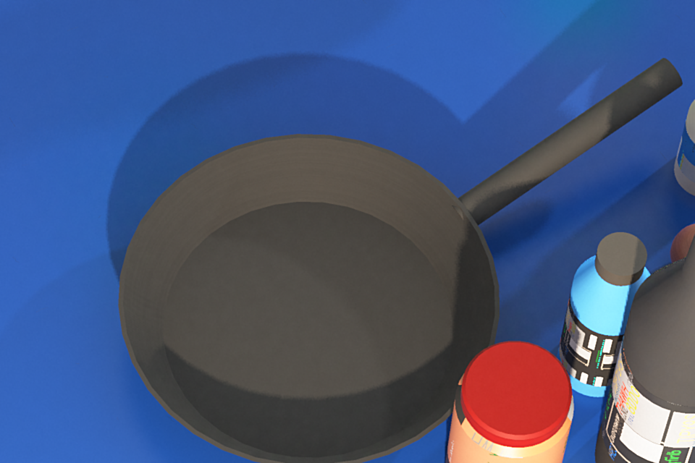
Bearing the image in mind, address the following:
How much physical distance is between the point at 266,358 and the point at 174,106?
202 mm

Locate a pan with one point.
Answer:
(328, 287)

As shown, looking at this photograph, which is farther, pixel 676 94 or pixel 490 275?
pixel 676 94

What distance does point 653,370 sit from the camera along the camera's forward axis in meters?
1.57

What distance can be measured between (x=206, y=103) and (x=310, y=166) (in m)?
0.10

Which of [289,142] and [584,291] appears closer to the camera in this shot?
[584,291]

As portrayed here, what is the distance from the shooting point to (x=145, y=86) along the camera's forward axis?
1867mm

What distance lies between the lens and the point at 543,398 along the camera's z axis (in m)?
1.62

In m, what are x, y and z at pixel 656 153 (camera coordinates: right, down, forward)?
(0.207, -0.052, 1.854)

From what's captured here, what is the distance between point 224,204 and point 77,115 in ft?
0.42

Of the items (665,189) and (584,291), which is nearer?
(584,291)

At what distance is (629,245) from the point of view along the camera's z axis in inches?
65.15

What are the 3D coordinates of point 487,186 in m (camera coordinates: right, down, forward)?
(0.090, -0.029, 1.780)

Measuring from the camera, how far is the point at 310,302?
1.78m

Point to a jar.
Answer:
[512,407]

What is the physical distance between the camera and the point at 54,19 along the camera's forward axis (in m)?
1.89

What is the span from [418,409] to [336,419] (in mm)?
53

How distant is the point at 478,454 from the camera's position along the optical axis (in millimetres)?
1632

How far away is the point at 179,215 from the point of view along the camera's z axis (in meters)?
1.78
